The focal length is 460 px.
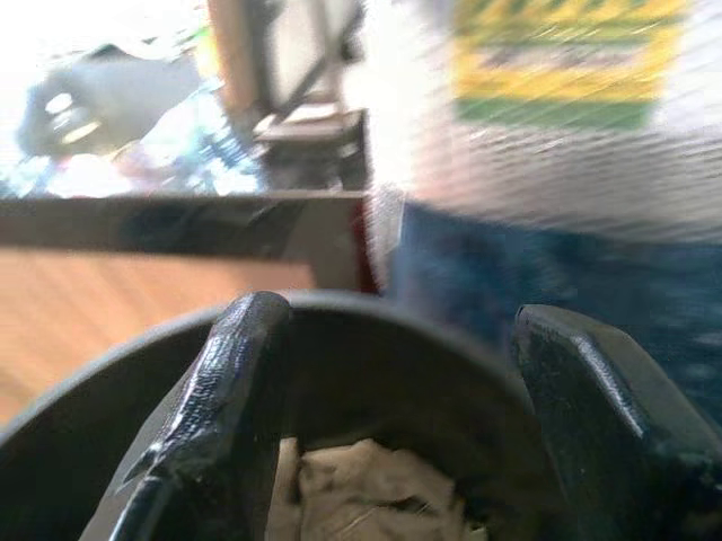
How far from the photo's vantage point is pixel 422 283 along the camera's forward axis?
0.353 m

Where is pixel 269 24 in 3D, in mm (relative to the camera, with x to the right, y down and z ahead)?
(-72, -182, 336)

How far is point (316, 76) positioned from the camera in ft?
1.387

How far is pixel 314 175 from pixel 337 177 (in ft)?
0.085

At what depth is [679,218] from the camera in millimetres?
223

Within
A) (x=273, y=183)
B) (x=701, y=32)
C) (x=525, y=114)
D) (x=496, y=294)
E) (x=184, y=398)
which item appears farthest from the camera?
(x=273, y=183)

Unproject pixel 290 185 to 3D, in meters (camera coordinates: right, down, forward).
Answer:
(-0.073, -0.082, 0.447)

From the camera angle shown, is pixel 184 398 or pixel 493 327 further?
pixel 493 327

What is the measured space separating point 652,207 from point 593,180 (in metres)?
0.033

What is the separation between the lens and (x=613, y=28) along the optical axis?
16.7 centimetres

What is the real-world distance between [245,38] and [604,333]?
341mm

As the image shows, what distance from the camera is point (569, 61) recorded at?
180mm

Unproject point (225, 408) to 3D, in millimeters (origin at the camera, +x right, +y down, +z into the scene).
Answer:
(-19, 19, 61)

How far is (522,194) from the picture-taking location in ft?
0.787

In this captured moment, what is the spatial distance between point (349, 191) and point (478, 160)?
205 millimetres

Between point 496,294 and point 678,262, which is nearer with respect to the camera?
point 678,262

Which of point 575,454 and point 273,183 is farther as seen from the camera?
point 273,183

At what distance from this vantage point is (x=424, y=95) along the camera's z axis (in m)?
0.216

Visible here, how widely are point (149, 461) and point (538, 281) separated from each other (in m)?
0.265

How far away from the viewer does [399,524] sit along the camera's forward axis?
0.265 m

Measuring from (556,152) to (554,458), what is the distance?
168 millimetres

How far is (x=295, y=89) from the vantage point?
40.1 centimetres

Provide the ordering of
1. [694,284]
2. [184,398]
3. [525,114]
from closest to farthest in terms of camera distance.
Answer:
[184,398]
[525,114]
[694,284]
